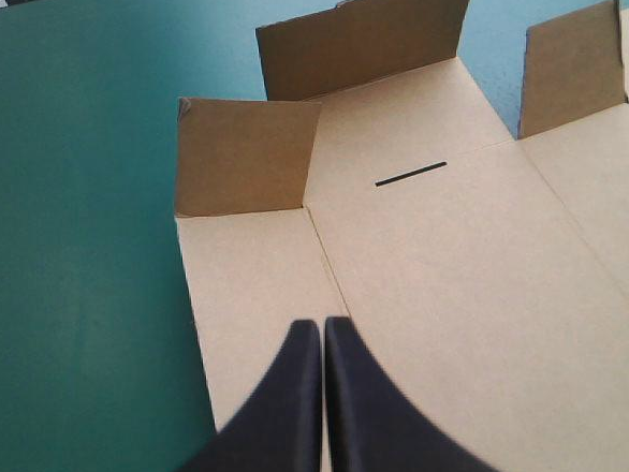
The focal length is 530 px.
**Question:** Could you check if the surface at (340, 295) is closer to the camera than 6.5 in?
**Answer:** No.

**Question:** For the log: distance between the surface at (89, 37) and the surface at (351, 336)?
**Answer:** Estimated: 21.7 in.

**Question:** Ranking the surface at (89, 37) and the surface at (404, 218) by distance from the camera, which comes out farther?
**Answer:** Probably the surface at (89, 37).

